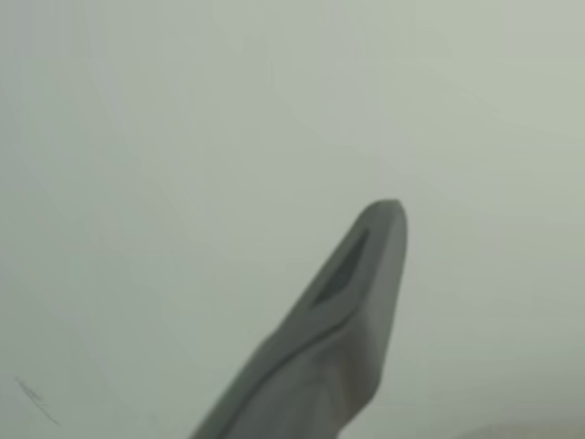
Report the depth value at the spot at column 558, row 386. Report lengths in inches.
28.0 in or so.
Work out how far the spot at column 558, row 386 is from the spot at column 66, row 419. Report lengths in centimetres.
Straight line: 57.2 cm.
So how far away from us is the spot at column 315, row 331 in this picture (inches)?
Approximately 3.4 in.
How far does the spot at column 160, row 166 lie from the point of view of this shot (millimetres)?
The spot at column 160, row 166 sits about 735 mm away.
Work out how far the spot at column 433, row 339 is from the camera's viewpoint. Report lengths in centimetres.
72.9 cm from the camera.
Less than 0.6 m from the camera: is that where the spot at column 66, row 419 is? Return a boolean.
False
